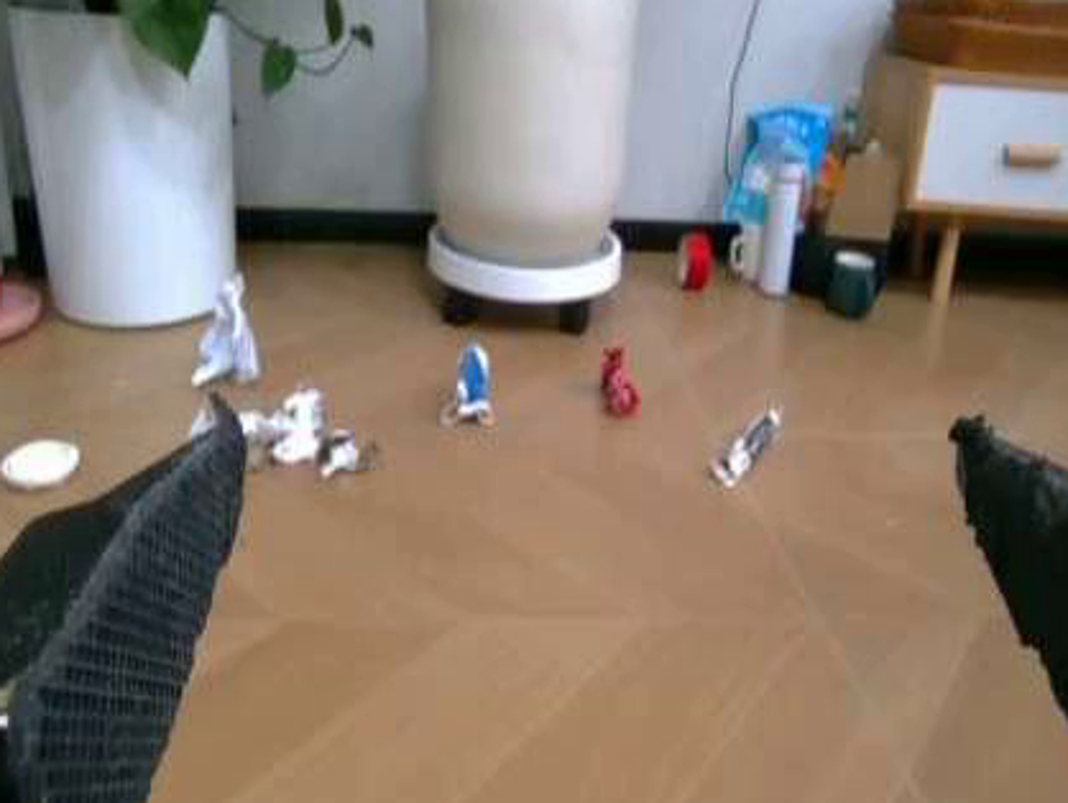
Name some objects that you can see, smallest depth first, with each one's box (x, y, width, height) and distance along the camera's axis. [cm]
1. white round lid: [0, 440, 79, 51], 106.9 cm
2. crumpled white tissue: [271, 389, 53, 76], 117.1 cm
3. silver candy wrapper: [710, 407, 72, 81], 118.8 cm
4. blue wrapped candy: [439, 343, 57, 84], 128.0 cm
5. red wrapped candy: [600, 348, 41, 69], 130.5 cm
6. crumpled white tissue: [192, 271, 69, 118], 133.4 cm
7. white plant pot: [10, 8, 225, 319], 139.8 cm
8. dark green mug: [825, 251, 54, 69], 167.5 cm
9. white thermos bottle: [759, 161, 48, 136], 172.5 cm
10. red tape roll: [677, 230, 36, 62], 177.8 cm

